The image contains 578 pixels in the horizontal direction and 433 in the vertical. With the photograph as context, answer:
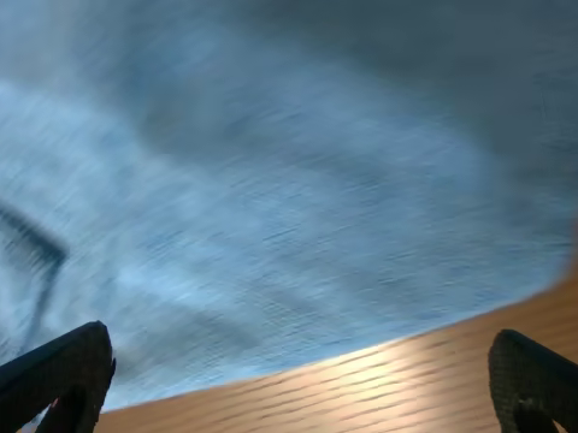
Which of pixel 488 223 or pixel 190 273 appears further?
pixel 190 273

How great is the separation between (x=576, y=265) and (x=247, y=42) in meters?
0.135

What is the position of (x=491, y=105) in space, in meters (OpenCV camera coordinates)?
(0.064, -0.035, 0.121)

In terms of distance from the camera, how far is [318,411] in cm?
17.1

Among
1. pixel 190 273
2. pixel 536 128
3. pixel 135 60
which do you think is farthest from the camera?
pixel 190 273

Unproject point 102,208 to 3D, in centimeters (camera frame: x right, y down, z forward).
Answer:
(-7.7, -0.3, 16.3)

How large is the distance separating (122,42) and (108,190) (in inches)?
2.24

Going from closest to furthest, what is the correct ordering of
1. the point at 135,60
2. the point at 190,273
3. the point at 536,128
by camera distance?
1. the point at 536,128
2. the point at 135,60
3. the point at 190,273

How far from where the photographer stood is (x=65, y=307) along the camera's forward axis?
0.183m

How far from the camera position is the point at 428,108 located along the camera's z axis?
0.125 metres

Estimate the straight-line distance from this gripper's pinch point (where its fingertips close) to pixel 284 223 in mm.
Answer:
62

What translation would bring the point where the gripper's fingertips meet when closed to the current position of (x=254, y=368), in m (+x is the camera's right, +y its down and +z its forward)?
(-0.017, 0.032, 0.077)

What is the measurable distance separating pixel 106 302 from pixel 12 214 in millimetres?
56

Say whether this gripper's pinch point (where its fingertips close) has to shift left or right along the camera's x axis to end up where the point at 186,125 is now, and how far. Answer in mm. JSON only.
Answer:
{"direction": "left", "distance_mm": 40}

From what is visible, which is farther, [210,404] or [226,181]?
[210,404]

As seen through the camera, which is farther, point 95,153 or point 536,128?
point 95,153

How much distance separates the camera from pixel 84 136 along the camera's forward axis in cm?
15.4

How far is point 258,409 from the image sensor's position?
0.585 ft

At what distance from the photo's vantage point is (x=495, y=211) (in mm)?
131

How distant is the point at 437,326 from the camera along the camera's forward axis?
14.8 centimetres

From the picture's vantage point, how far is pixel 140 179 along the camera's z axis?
155 millimetres

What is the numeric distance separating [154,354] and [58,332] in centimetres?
5.0

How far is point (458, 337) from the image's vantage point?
147 millimetres

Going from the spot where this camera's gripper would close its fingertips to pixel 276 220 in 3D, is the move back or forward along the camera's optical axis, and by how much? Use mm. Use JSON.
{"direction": "forward", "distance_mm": 54}

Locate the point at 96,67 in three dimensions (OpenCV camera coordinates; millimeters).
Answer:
(-71, -55, 145)

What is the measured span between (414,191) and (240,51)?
0.077 metres

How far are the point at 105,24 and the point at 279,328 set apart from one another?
0.133 m
